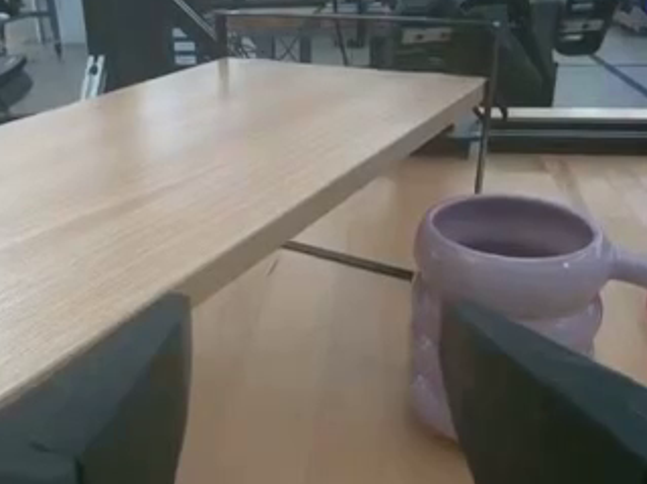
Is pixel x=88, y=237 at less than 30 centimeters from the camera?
Yes.

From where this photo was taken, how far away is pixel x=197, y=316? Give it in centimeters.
About 44.2 centimeters.

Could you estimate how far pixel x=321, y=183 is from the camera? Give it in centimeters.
About 26.0 centimeters.

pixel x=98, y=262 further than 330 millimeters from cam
No.

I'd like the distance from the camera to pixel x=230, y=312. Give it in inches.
About 17.7 inches.

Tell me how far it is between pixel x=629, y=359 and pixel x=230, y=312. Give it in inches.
About 9.7 inches.

